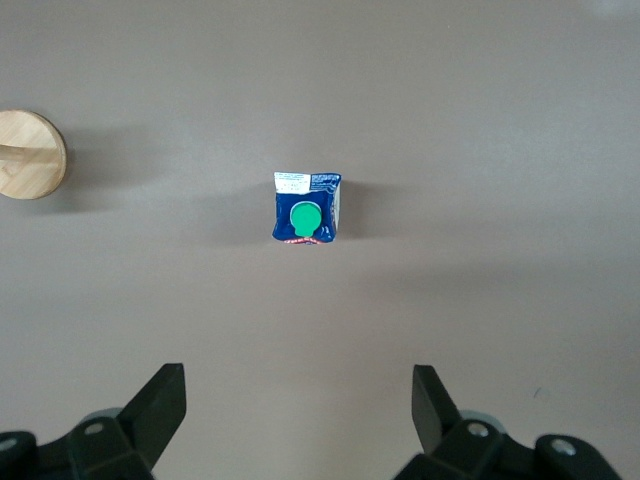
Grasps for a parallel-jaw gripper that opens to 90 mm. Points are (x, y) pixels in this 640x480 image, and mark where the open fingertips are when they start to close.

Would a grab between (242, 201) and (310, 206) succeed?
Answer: No

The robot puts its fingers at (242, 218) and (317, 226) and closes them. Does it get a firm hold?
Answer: No

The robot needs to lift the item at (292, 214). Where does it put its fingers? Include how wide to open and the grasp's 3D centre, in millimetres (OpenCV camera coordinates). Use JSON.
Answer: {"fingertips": [[269, 206], [342, 210]], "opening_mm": 81, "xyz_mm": [-19, -40, 430]}

